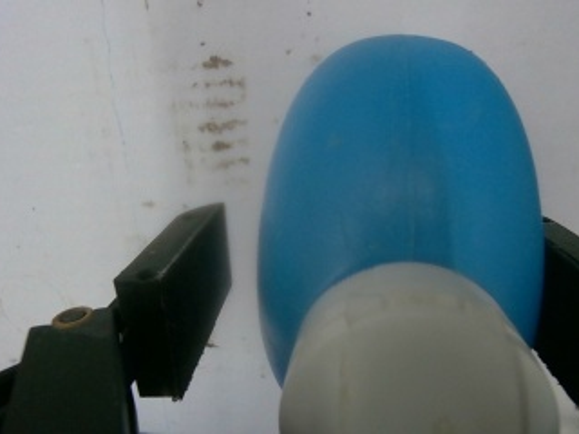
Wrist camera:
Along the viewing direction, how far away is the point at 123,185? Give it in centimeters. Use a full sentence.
Relative to the camera, the point at 123,185 sits at a depth of 25.0 cm.
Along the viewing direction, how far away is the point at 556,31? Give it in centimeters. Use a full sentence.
Relative to the camera, the point at 556,31 sits at a depth of 18.7 cm.
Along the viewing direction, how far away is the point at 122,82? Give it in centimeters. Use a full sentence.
Relative to the camera, the point at 122,82 sits at a depth of 23.2 cm.
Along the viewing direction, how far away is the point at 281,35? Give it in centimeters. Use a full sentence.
Relative to the camera, the point at 281,35 sits at a depth of 21.0 cm.
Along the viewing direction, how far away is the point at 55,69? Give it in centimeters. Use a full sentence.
Relative to the camera, the point at 55,69 sits at a depth of 23.6 cm.
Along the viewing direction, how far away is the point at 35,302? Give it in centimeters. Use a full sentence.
Relative to the camera, the point at 35,302 sits at a depth of 28.9 cm.
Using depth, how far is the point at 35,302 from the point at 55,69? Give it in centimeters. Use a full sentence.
The real-world distance between the point at 35,302 and the point at 55,69 is approximately 16.0 cm.
